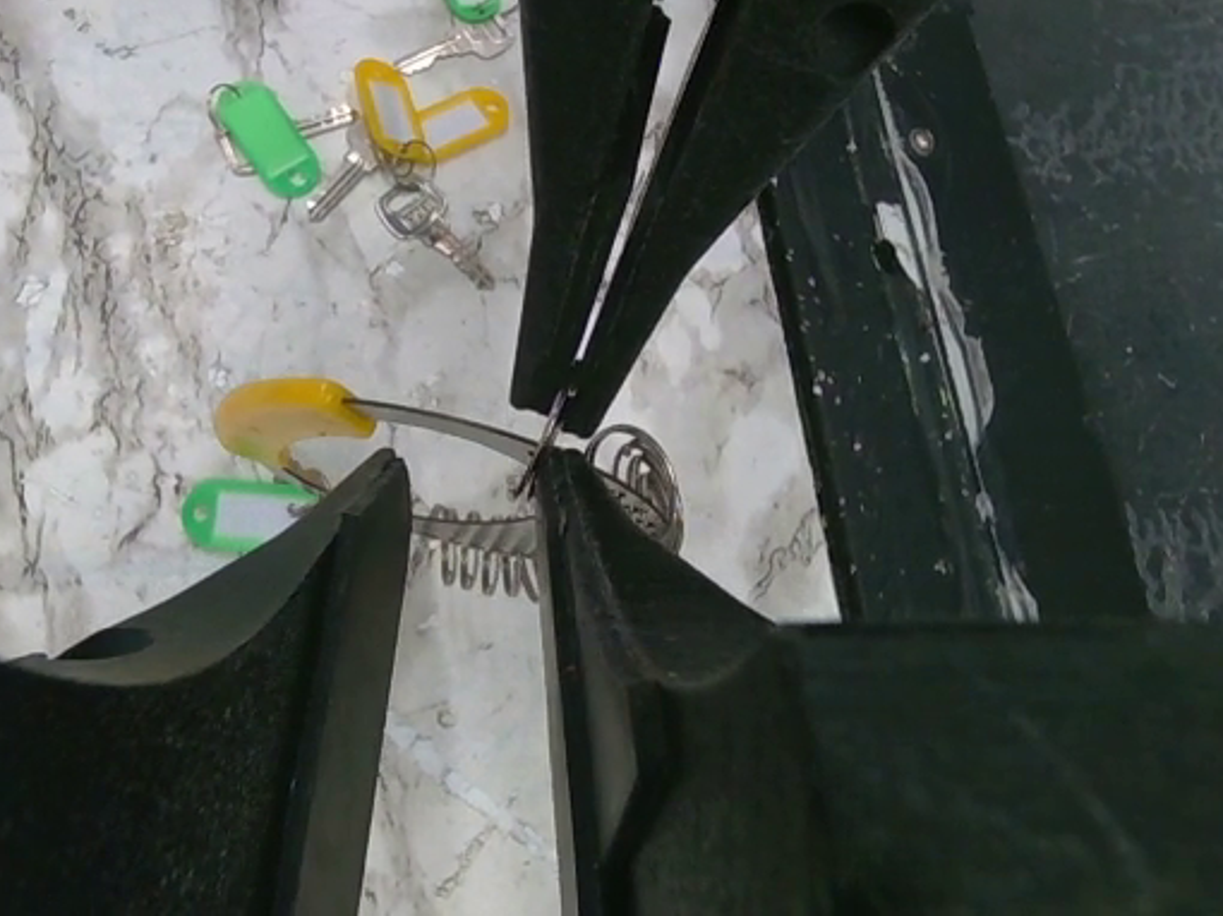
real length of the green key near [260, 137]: 50 millimetres
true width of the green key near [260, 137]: 28 millimetres
